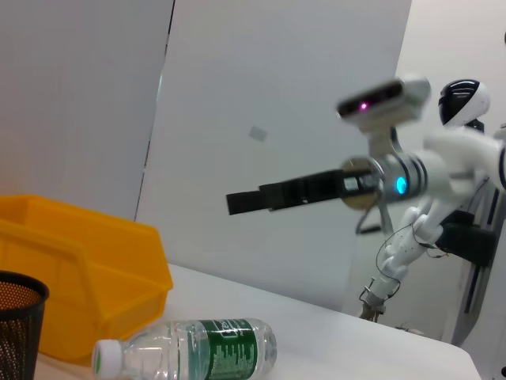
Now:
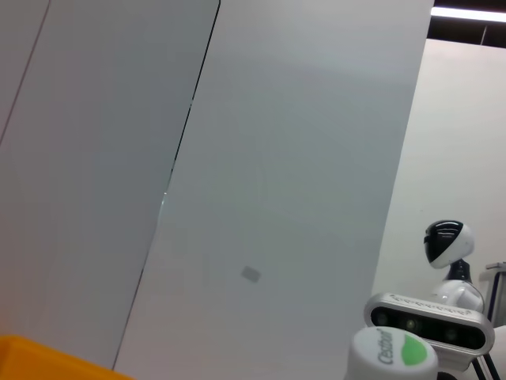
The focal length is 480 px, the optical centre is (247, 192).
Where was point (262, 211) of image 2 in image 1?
[266, 69]
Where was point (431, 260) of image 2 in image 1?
[444, 122]
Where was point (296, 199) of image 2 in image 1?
[301, 53]
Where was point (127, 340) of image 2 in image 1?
[143, 203]
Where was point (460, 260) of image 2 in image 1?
[475, 120]
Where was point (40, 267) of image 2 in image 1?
[45, 129]
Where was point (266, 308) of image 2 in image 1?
[274, 166]
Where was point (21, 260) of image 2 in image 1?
[24, 121]
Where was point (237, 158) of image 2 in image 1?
[237, 12]
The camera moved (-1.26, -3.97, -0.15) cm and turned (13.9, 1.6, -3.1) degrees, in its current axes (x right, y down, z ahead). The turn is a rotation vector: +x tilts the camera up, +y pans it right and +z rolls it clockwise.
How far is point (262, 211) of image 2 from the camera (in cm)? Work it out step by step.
Same point in image 1: (266, 69)
Lens distortion: small
With the camera's turn undone = (266, 69) rotated by (-13.9, -1.6, 3.1) degrees = (255, 189)
Parallax in y = 189 − 211 = -22 px
Pixels from centre = 189 − 192 = -3 px
Depth = (focal length × move down − pixels from centre × move ahead) / parallax = (480 × (-3.97) − (-3) × (-0.15)) / (-22) = (-1905.6 − 0.45) / (-22) = -1906.05 / (-22) = 86.6 cm
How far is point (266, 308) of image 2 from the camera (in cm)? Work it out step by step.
Same point in image 1: (274, 166)
Lens distortion: small
With the camera's turn undone = (274, 166) rotated by (-13.9, -1.6, 3.1) degrees = (259, 285)
Parallax in y = 285 − 308 = -23 px
Pixels from centre = 285 − 192 = 93 px
Depth = (focal length × move down − pixels from centre × move ahead) / parallax = (480 × (-3.97) − 93 × (-0.15)) / (-23) = (-1905.6 − (-13.95)) / (-23) = -1891.65 / (-23) = 82.2 cm
